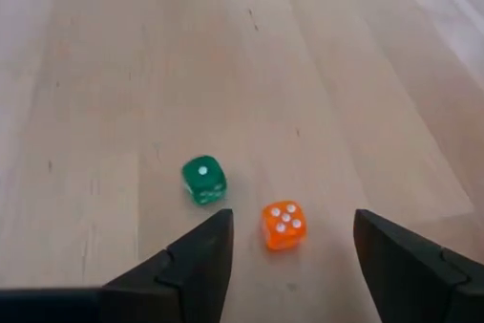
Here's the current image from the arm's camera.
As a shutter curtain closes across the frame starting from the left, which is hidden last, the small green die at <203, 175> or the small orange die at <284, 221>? The small orange die.
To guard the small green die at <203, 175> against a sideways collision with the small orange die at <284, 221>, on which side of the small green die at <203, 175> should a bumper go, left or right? Right.
